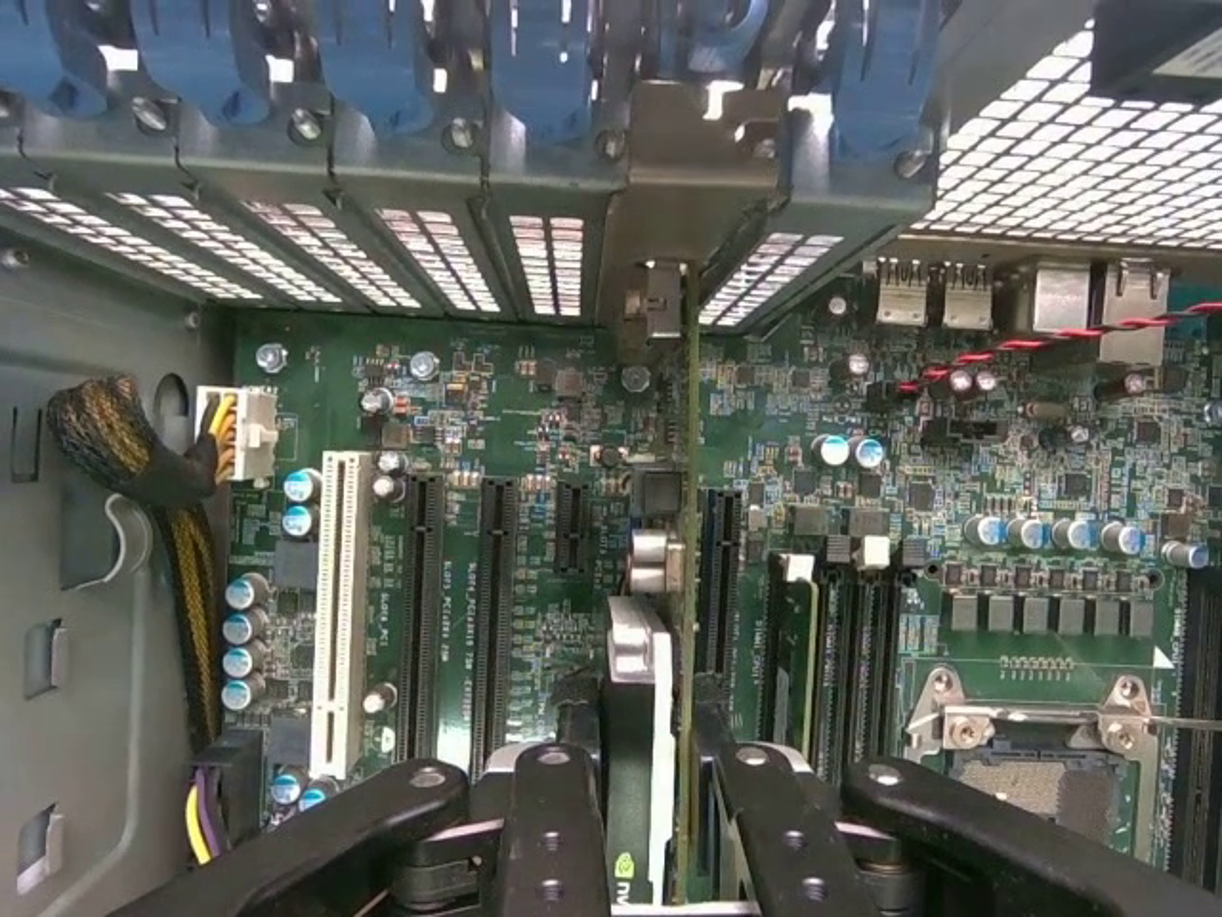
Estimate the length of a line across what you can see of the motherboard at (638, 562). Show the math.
Real size ≈ 27.5 cm
Edge pixels: (229, 545), (1188, 587)
Apparent size = √((1188 − 229)² + (587 − 545)²) = 960 px
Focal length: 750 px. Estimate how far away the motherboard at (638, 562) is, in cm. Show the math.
Distance from the camera = focal length × real size / apparent size = 750 × 27.5 / 960 = 21.5 cm
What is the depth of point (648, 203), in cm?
10.5
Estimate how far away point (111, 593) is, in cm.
16.9
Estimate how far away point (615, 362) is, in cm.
21.1
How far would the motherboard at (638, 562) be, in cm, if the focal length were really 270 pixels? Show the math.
Distance from the camera = focal length × real size / apparent size = 270 × 27.5 / 960 = 7.7 cm
